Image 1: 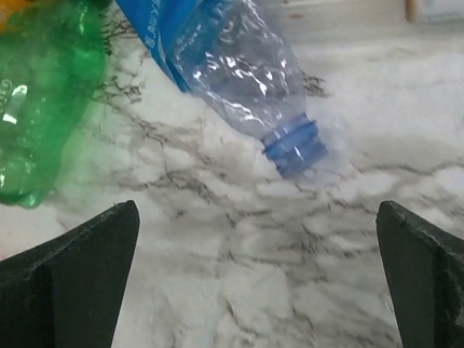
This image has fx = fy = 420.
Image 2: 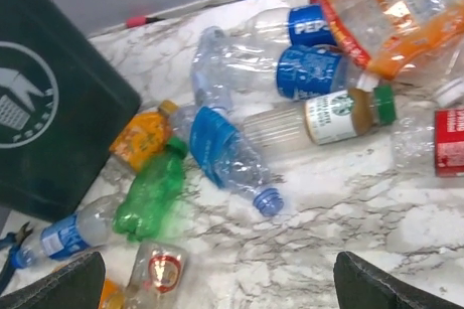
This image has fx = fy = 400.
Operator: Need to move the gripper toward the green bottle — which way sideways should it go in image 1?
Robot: left
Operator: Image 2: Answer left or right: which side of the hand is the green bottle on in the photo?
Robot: left
